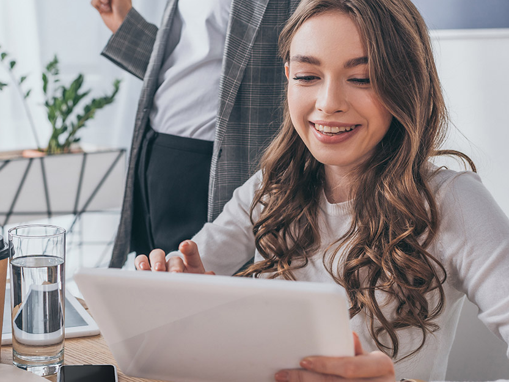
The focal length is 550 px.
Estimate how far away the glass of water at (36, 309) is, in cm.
71.4
